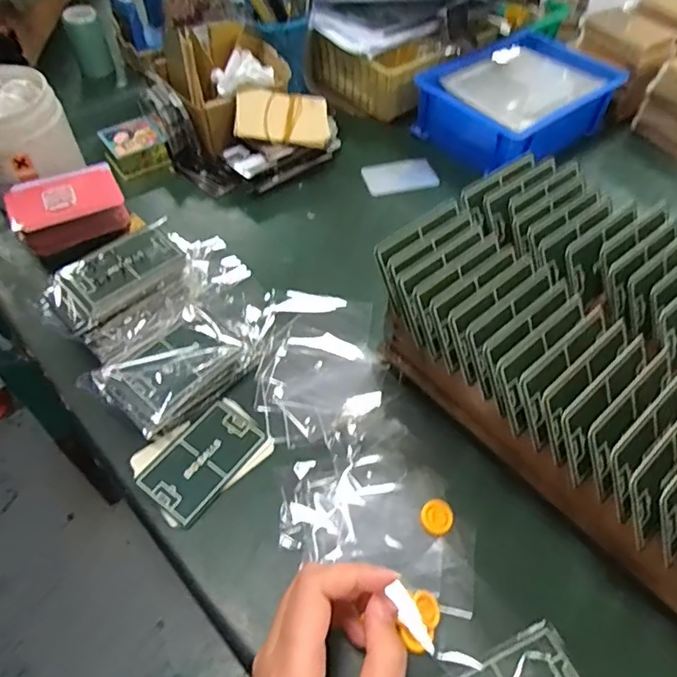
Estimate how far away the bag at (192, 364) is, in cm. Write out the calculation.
Edge pixels: (120, 412), (267, 311)
True span ≈ 13.7 cm
Apparent span = √((267 − 120)² + (412 − 311)²) = 178 px
Focal length ≈ 540 px
Depth = focal length × true span ÷ apparent span = 540 × 13.7 ÷ 178 = 41.6 cm
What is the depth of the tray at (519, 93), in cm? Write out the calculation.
Edge pixels: (423, 139), (609, 64)
True span ≈ 22.8 cm
Apparent span = √((609 − 423)² + (139 − 64)²) = 201 px
Depth = focal length × true span ÷ apparent span = 540 × 22.8 ÷ 201 = 61.3 cm
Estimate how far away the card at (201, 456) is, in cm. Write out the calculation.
Edge pixels: (248, 414), (158, 505)
True span ≈ 9.1 cm
Apparent span = √((248 − 158)² + (505 − 414)²) = 128 px
Depth = focal length × true span ÷ apparent span = 540 × 9.1 ÷ 128 = 38.4 cm
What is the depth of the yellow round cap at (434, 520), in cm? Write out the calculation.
Edge pixels: (437, 498), (437, 537)
True span ≈ 2.6 cm
Apparent span = 537 − 498 = 39 px
Depth = focal length × true span ÷ apparent span = 540 × 2.6 ÷ 39 = 36.0 cm
